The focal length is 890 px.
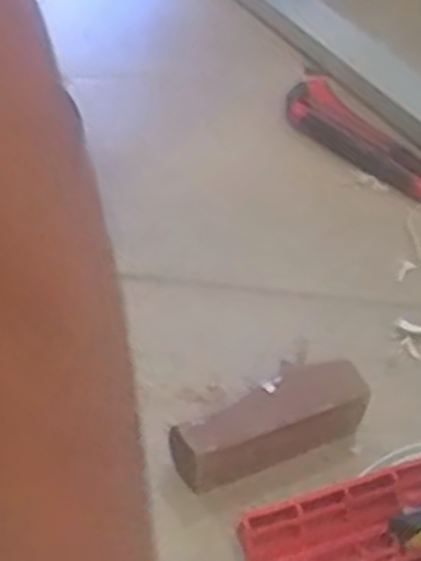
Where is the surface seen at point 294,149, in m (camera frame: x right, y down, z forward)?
(0.063, -0.099, 0.677)

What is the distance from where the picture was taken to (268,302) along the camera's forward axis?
0.578 m

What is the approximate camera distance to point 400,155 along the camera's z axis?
64.8cm

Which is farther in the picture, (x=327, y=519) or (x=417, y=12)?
(x=417, y=12)

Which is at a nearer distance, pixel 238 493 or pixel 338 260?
pixel 238 493

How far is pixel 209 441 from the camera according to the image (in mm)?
463

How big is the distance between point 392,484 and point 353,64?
35.2 centimetres

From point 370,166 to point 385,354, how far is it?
0.156m

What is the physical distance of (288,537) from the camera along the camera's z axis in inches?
17.77

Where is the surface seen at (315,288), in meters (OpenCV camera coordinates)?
(0.068, 0.005, 0.590)

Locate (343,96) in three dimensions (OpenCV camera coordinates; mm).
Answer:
(100, -140, 685)

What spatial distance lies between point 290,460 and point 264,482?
0.020m

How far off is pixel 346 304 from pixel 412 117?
165 mm

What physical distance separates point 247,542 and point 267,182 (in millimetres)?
303

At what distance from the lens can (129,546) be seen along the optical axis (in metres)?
0.240

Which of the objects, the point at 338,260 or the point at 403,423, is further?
the point at 338,260

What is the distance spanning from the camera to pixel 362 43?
70.0cm

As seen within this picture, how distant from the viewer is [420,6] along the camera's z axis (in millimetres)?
842

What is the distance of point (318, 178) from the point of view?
658mm

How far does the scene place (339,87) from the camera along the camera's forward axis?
69.0 cm

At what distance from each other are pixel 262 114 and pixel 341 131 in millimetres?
70

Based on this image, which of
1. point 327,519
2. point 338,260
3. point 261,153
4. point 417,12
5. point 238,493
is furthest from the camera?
point 417,12

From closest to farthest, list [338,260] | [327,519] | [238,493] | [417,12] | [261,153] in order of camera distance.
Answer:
[327,519]
[238,493]
[338,260]
[261,153]
[417,12]
